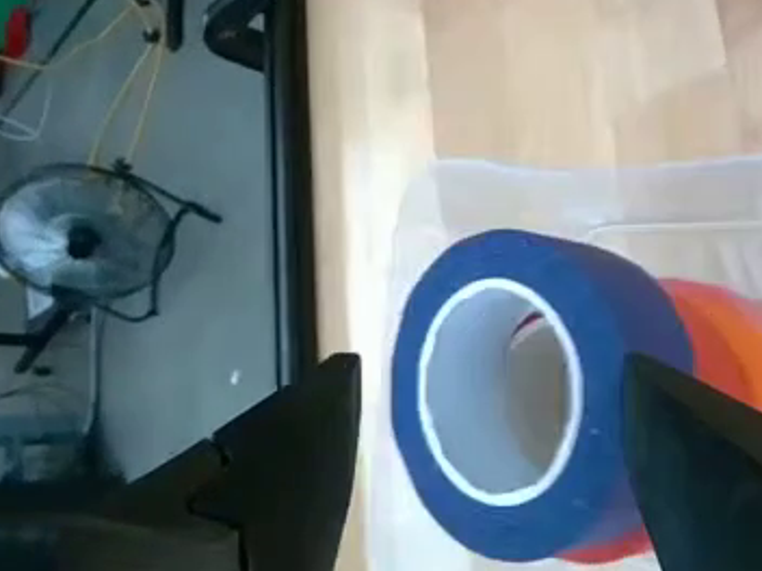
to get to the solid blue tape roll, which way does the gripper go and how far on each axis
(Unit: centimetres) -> 0.7 to the right, 2.3 down and 2.9 forward
